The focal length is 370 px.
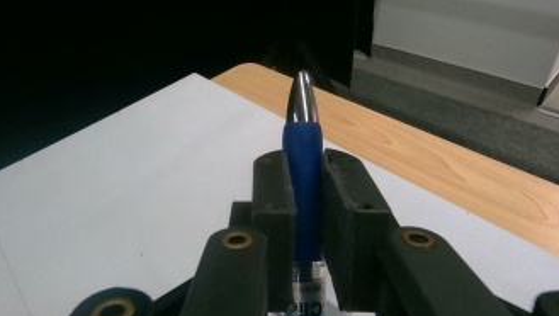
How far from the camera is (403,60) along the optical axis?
1778mm

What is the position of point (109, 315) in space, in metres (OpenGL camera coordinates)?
(-0.026, -0.024, -0.055)

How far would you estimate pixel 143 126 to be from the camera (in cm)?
44.8

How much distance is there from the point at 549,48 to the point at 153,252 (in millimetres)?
1573

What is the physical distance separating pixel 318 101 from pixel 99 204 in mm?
291

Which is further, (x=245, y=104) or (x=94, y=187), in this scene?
(x=245, y=104)

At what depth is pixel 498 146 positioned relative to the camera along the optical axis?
1313 mm

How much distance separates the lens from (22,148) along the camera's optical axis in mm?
788

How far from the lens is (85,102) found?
2.882 ft

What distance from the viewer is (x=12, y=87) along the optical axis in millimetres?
738

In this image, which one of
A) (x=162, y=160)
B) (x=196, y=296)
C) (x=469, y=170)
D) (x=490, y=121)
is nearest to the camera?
(x=196, y=296)

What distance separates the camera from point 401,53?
69.78 inches

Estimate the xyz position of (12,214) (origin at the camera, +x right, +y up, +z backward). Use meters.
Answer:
(-0.261, -0.056, -0.352)

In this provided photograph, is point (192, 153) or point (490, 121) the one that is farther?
point (490, 121)

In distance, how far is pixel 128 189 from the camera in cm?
36.5

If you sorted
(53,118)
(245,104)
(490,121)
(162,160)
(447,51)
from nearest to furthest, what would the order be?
(162,160) < (245,104) < (53,118) < (490,121) < (447,51)

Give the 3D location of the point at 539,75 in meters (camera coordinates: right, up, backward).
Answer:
(0.985, 0.313, -1.415)

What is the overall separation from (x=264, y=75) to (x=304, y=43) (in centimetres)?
99.3

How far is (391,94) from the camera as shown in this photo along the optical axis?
5.348ft

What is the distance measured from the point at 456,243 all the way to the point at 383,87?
148.0cm

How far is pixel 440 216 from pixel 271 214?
0.27 metres

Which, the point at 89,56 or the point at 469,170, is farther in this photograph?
the point at 89,56

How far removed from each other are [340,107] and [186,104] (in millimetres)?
199
